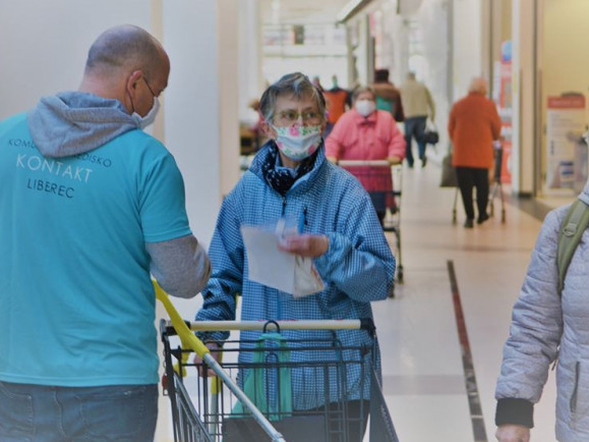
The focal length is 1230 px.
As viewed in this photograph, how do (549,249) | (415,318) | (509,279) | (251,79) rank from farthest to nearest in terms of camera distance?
(251,79)
(509,279)
(415,318)
(549,249)

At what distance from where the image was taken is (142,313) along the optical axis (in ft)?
8.99

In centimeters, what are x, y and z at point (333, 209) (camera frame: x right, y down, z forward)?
(11, -3, 340)

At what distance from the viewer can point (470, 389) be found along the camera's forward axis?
23.1 ft

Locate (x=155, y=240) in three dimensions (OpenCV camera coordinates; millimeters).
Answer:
(-302, 43, 2664)

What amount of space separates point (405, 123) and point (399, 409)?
20960 millimetres

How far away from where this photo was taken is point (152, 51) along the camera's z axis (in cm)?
280

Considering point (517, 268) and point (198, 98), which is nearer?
point (198, 98)

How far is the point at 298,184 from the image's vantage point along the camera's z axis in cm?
340

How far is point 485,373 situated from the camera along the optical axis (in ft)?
24.4

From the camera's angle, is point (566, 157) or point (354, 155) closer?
point (354, 155)

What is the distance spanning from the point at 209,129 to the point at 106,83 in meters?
7.10

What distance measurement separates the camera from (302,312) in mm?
3384

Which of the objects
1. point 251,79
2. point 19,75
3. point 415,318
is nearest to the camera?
point 19,75

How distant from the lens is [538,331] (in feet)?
9.95

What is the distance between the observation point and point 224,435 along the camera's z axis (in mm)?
3087

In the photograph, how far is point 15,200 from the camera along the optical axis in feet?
8.89

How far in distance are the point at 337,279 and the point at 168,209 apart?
2.43 ft

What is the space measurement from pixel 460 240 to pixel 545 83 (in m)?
6.31

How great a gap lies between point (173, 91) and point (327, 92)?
10.4 m

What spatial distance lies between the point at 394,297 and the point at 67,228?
7.86 meters

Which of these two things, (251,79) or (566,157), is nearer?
(566,157)

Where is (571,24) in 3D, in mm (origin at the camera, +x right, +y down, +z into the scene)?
(4304, -3047, 19282)
